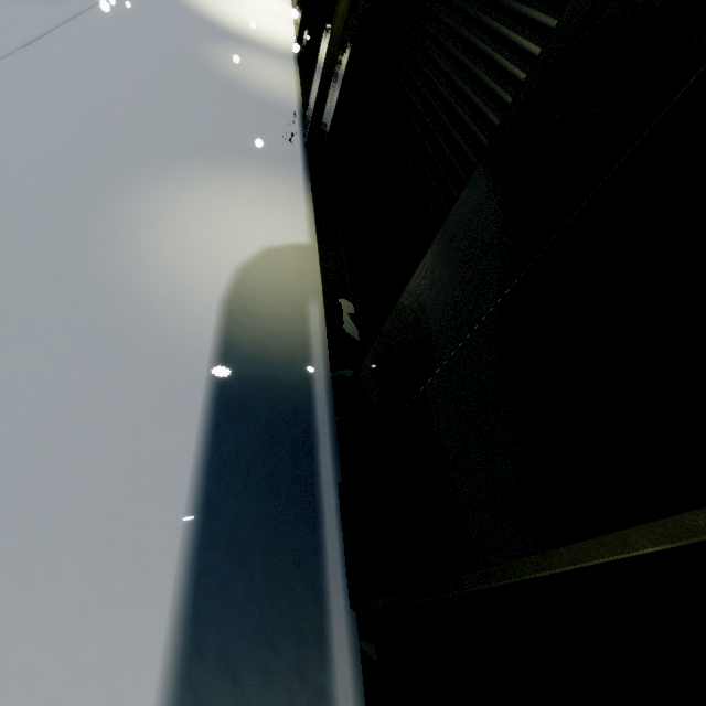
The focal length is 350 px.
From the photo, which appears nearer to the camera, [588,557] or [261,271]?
[588,557]

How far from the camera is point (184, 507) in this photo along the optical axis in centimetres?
267

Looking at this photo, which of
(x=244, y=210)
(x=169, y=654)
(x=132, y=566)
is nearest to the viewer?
(x=169, y=654)

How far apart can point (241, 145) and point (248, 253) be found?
3210mm

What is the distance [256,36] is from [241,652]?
15.6m

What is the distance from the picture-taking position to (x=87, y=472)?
2.60 meters

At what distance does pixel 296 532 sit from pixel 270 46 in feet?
47.1

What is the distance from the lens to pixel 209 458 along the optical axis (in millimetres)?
2943

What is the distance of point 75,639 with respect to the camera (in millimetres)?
2080

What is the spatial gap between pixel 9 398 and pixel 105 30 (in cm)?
943

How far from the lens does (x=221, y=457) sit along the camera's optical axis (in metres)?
2.98

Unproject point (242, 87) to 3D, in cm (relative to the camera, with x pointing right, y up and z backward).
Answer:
(-264, 631, -840)

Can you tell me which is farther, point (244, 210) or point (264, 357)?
point (244, 210)

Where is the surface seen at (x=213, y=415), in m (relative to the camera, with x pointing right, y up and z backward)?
(-1.26, -0.56, -3.19)

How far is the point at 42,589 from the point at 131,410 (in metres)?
1.26

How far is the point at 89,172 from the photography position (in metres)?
4.68

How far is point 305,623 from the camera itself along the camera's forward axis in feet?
8.12

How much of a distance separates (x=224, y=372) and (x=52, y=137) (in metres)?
4.78

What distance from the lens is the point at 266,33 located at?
1226 cm

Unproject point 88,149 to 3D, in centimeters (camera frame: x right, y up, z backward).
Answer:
(-372, 287, -497)

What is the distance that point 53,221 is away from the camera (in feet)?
13.0

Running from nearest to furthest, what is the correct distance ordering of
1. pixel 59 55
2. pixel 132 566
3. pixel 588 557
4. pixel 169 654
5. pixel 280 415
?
pixel 588 557 < pixel 169 654 < pixel 132 566 < pixel 280 415 < pixel 59 55

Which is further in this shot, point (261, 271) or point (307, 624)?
point (261, 271)
